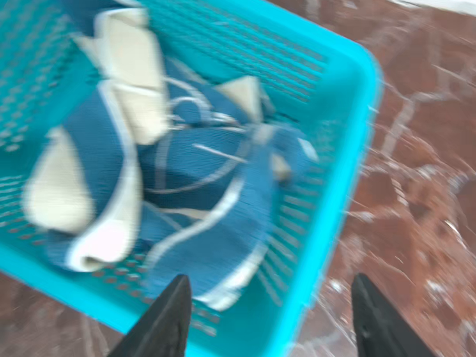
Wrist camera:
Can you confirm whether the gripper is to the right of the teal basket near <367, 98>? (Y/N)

N.

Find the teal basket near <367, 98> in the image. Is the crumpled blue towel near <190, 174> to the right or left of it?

Left.

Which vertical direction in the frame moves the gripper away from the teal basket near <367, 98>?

Down.

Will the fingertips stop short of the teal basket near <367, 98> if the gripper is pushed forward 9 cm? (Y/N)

Y.

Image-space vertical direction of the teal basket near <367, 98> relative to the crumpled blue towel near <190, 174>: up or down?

Up.

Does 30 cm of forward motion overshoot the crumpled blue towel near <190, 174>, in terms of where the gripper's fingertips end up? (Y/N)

Y.

